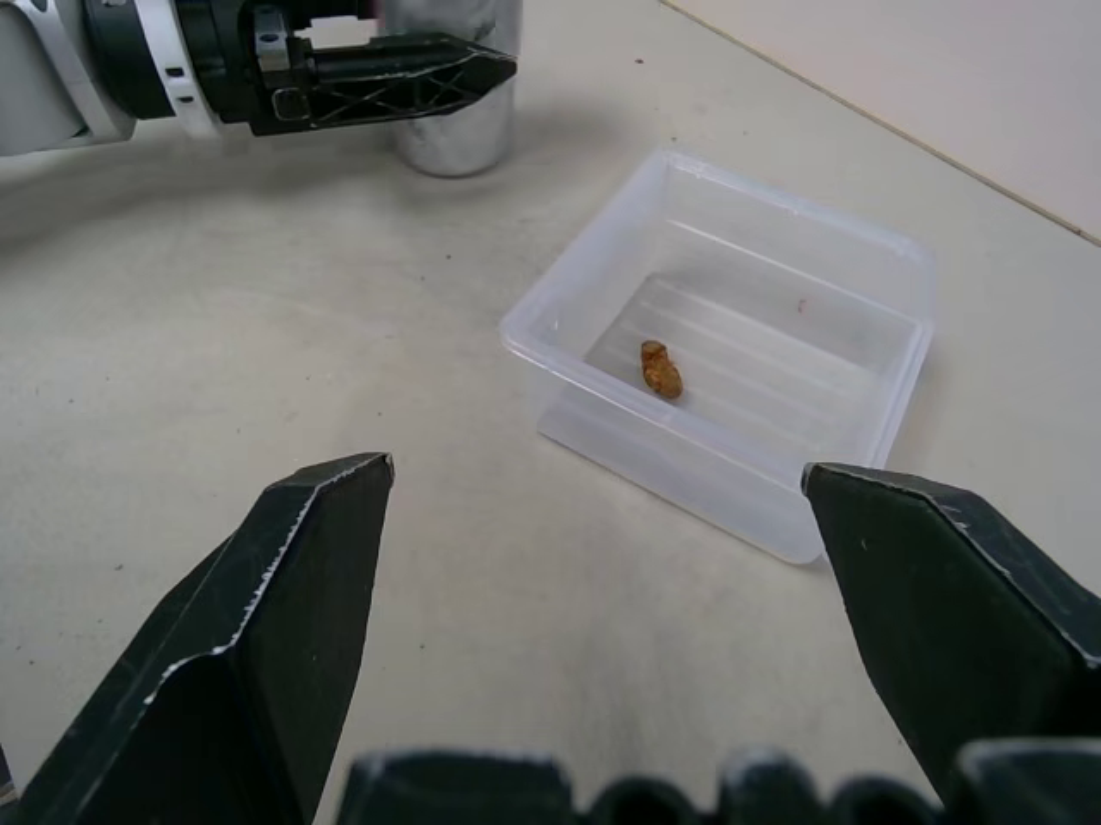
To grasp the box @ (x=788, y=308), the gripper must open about 11.9 centimetres.
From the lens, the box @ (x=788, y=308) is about 25.7 centimetres away.
